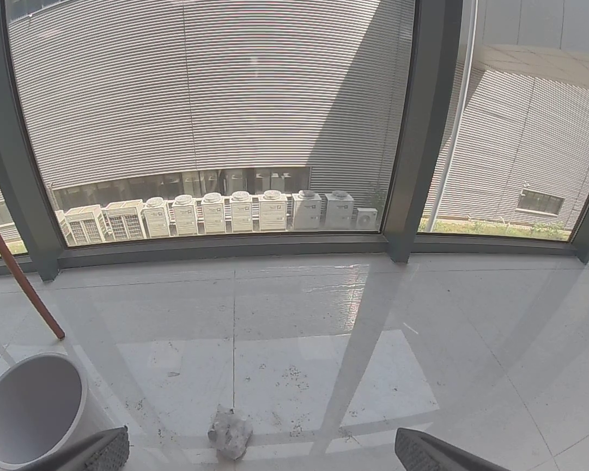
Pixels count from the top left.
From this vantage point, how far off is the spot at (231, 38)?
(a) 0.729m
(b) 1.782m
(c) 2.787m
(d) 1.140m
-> a
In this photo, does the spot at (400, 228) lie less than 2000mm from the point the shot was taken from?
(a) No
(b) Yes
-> b
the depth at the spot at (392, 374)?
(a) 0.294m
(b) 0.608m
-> b
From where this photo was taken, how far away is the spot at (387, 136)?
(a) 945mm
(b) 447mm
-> a
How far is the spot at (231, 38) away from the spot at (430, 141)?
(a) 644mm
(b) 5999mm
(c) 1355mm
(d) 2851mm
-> a
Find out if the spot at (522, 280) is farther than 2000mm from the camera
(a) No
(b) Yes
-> a
